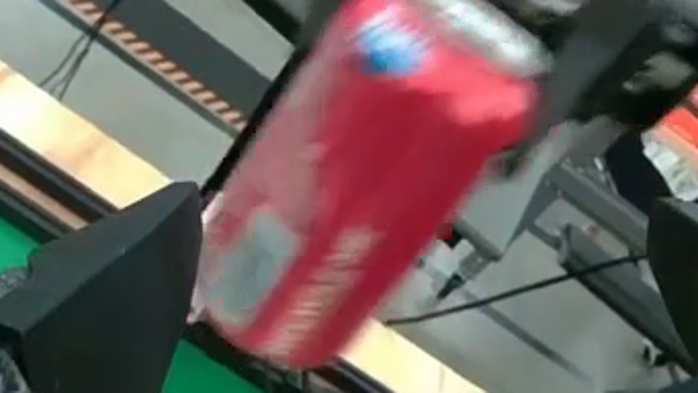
A gripper closing on the red can at pixel (406, 103) needs an opening of about 56 millimeters.
Judging from the image, the red can at pixel (406, 103) is about 123 millimeters long.
